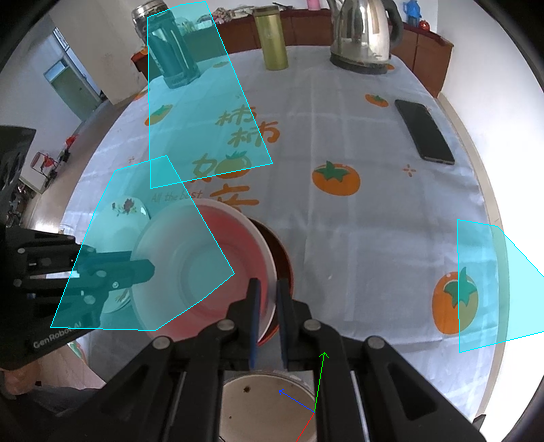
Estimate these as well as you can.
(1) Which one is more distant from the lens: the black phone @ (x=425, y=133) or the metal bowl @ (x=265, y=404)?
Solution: black phone
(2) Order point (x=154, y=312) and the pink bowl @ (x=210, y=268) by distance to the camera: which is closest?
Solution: point (x=154, y=312)
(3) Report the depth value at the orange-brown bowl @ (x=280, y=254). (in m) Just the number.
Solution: 0.171
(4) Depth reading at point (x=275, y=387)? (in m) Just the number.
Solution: 0.177
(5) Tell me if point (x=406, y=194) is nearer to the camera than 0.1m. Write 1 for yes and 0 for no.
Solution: 0
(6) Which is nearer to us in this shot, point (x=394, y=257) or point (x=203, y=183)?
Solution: point (x=394, y=257)
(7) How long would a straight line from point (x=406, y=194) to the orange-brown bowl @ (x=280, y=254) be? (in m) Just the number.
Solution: 0.196
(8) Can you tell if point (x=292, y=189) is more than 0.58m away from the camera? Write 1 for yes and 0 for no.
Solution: 0
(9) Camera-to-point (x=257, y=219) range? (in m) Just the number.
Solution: 0.255
